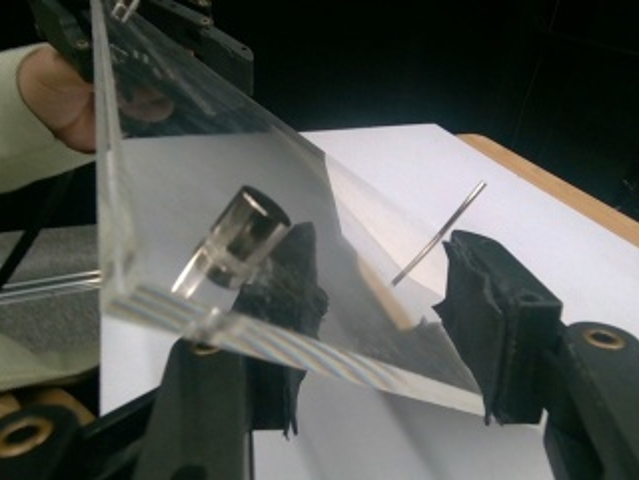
The z-distance from the camera to the spot at <438, 77> is one hundred twenty-eight centimetres.
Measured from the camera, the closer of the spot at <564, 189> and the spot at <410, 117> is the spot at <564, 189>.
Between the spot at <70, 137> and the spot at <570, 161>, the one more in the foreground is the spot at <70, 137>.
The spot at <436, 225> sits forty-four centimetres from the camera.
The estimated distance from the spot at <436, 225> to the spot at <570, 161> is one hundred thirty-five centimetres.
The spot at <546, 111> lies at roughly one hundred forty-five centimetres from the camera.
The distance from the spot at <438, 77> to the spot at <70, 137> is one hundred fifteen centimetres.
